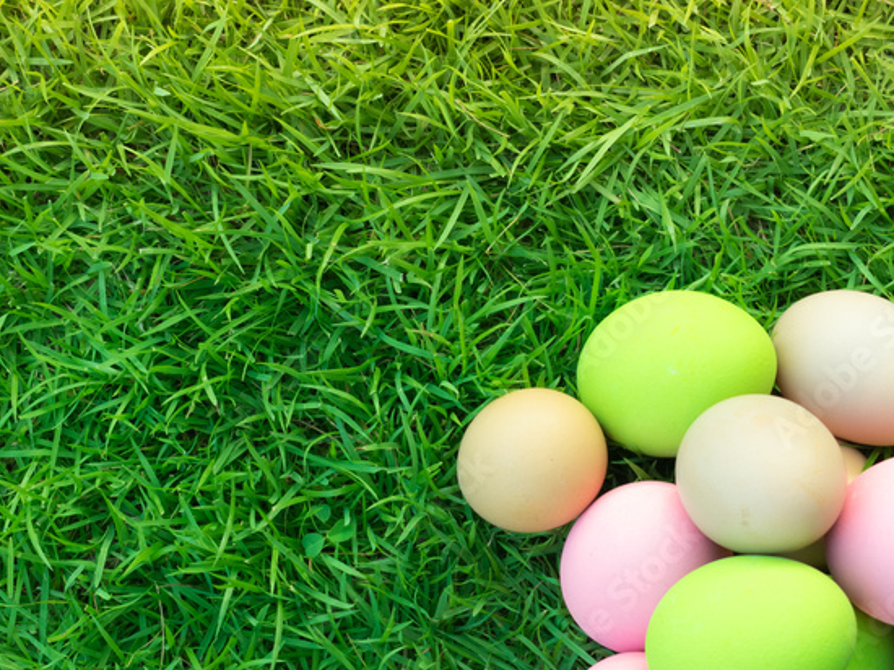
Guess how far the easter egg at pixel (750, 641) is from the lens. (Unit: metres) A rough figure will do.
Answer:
0.36 metres
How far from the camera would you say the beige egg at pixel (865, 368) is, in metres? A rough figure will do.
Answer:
0.40 metres
